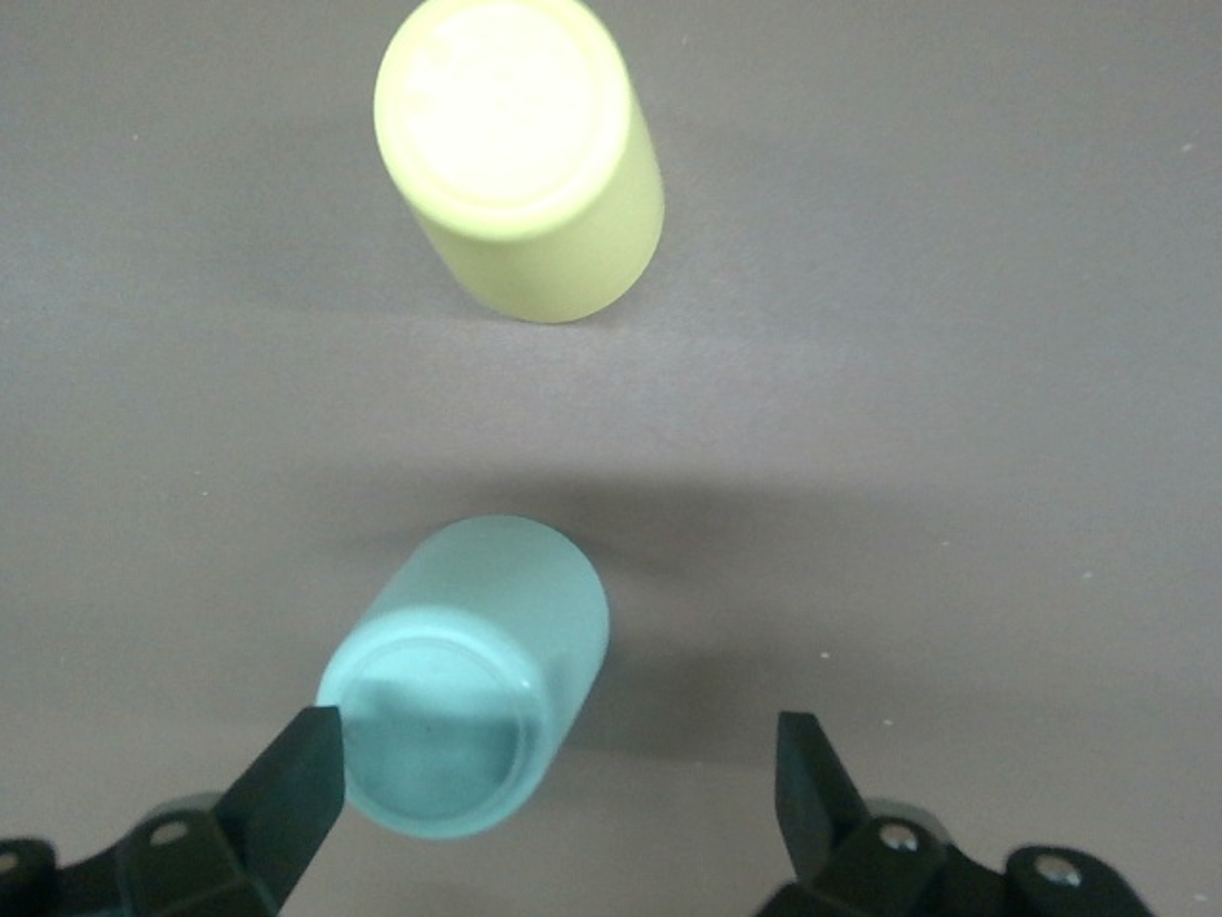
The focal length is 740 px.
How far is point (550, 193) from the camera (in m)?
0.158
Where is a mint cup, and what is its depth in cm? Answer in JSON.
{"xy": [470, 700], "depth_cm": 15.7}
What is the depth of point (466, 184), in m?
0.158
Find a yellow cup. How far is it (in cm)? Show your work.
Position in the image: (520, 155)
Edges: (401, 193), (640, 113)
Size in the image = √((640 − 401)² + (193 − 113)²) = 252 px
Actual size ≈ 5.6 cm
Distance = focal length × actual size / size in the image = 740 × 5.6 / 252 = 16.4 cm
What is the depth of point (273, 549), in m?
0.250
